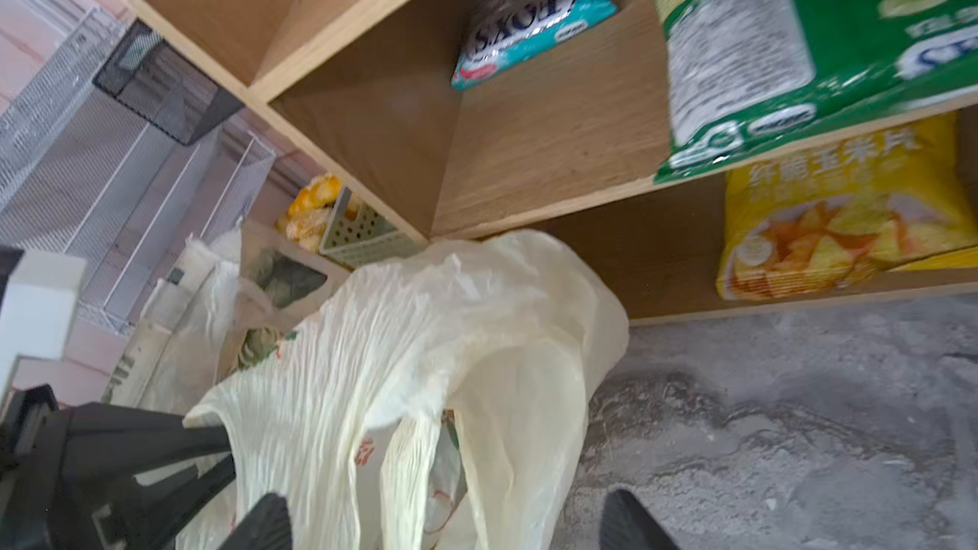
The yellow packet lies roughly 33.5 cm from the fingertips.
